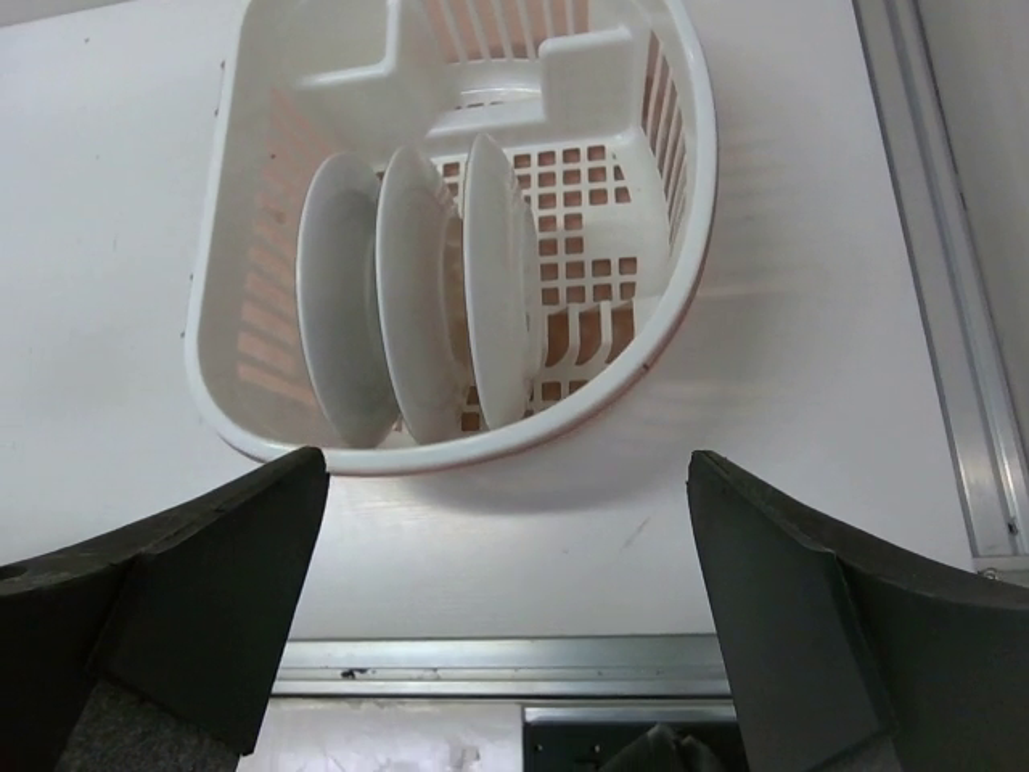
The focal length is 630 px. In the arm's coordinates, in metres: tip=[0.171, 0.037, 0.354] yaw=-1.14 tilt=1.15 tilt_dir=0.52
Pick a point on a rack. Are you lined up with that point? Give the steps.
Rack: pixel (483, 451)
Where the gripper would land if lowered vertically: (617, 526)
Gap right in the picture ≈ -0.057 m
Gap up in the picture ≈ 0.033 m
Picture right, in the arm's axes = (cos(yaw), sin(yaw)) = (cos(-1.14), sin(-1.14)) = (0.418, -0.909)
Picture up, in the arm's axes = (-sin(yaw), cos(yaw)) = (0.909, 0.418)
Move = gap right × picture right + gap up × picture up = -0.057 × (0.418, -0.909) + 0.033 × (0.909, 0.418) = (0.006, 0.066) m
Target = tip + move = (0.171, 0.037) + (0.006, 0.066) = (0.177, 0.103) m
Distance to move = √(0.006² + 0.066²) = 0.066 m
Lined up (within 0.02 m)? 0.066 ≥ 0.02, so no
